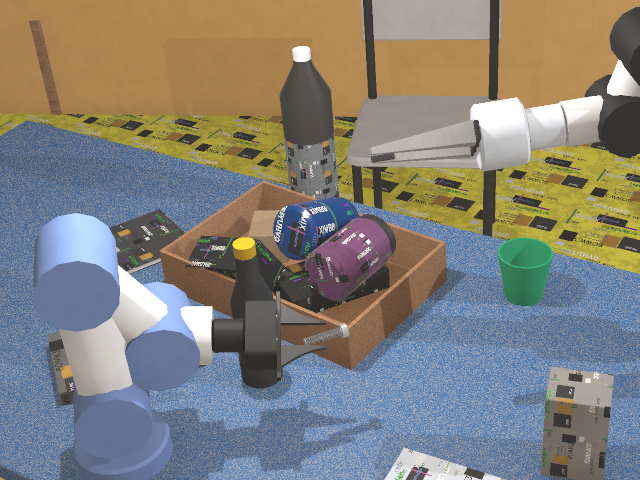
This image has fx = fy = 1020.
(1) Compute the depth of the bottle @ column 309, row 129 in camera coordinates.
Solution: Roughly 1.73 m.
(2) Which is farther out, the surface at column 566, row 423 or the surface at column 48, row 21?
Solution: That's the surface at column 48, row 21.
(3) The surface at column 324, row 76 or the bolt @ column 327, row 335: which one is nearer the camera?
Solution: That's the bolt @ column 327, row 335.
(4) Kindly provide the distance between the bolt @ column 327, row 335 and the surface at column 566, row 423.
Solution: Approximately 0.32 m.
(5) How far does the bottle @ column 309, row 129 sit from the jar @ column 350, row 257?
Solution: They're about 0.30 m apart.
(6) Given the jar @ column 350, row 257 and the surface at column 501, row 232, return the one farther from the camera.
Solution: The surface at column 501, row 232 is farther.
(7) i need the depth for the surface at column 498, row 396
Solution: That's 1.42 m.
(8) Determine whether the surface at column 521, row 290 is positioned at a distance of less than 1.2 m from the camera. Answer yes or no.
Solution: no
